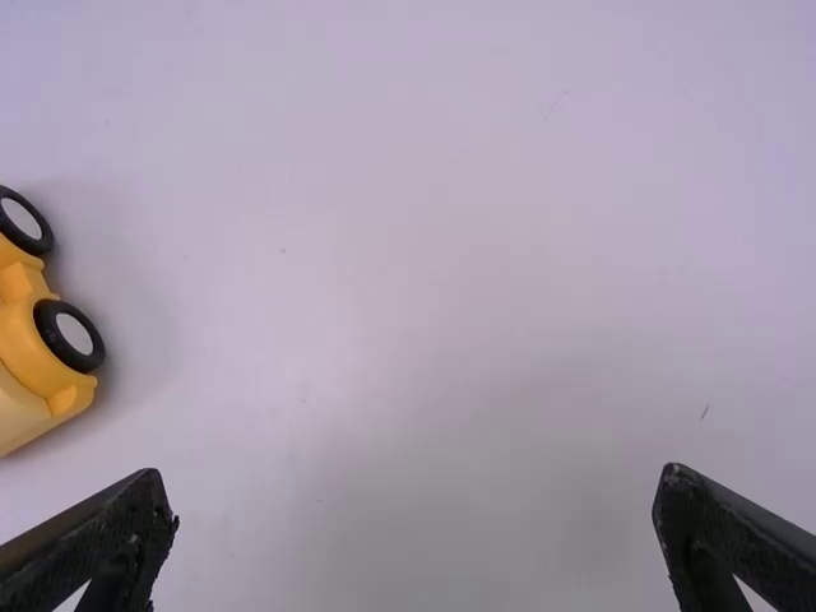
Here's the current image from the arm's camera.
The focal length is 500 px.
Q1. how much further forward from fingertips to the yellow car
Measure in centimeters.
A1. 6.1 centimetres

